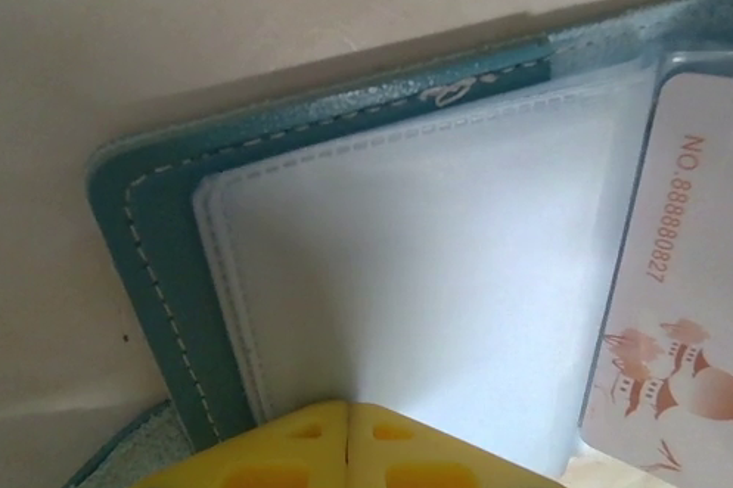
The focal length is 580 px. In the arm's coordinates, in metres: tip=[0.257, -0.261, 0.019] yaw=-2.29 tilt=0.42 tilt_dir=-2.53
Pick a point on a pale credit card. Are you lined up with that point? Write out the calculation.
Pale credit card: at (708, 388)
Going straight down, the gripper lands at: (331, 401)
Offset right in the image ≈ 0.053 m
Offset up in the image ≈ 0.008 m
Image right, in the arm's axes = (cos(yaw), sin(yaw)) = (cos(-2.29), sin(-2.29)) = (-0.659, -0.752)
Image up, in the arm's axes = (-sin(yaw), cos(yaw)) = (0.752, -0.659)
Move = offset right × image right + offset up × image up = 0.053 × (-0.659, -0.752) + 0.008 × (0.752, -0.659) = (-0.029, -0.045) m
New position = tip + move = (0.257, -0.261) + (-0.029, -0.045) = (0.228, -0.306) m
Distance to move = √((-0.029)² + (-0.045)²) = 0.054 m
Lined up (within 0.02 m)? 0.054 ≥ 0.02, so no
